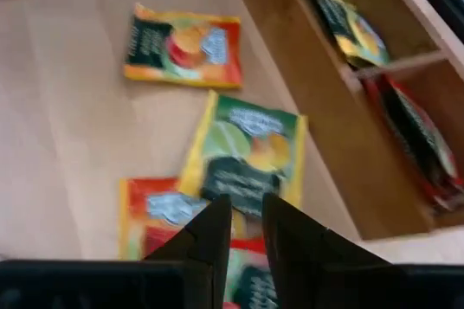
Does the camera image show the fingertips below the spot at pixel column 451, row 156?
Yes.

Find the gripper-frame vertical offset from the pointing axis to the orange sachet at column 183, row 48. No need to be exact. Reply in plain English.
In gripper coordinates, the vertical delta from the gripper's pointing axis to the orange sachet at column 183, row 48 is 6 centimetres up.

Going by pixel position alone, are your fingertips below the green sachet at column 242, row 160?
Yes.

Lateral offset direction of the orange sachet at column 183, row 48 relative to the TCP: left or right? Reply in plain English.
Compared with the jaws, the orange sachet at column 183, row 48 is off to the left.

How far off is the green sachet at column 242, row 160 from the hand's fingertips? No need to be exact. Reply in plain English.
The distance separating the green sachet at column 242, row 160 from the fingertips is 5 centimetres.

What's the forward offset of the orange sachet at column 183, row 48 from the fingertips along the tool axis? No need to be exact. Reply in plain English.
The approach depth from the fingertips to the orange sachet at column 183, row 48 is about 10 centimetres.

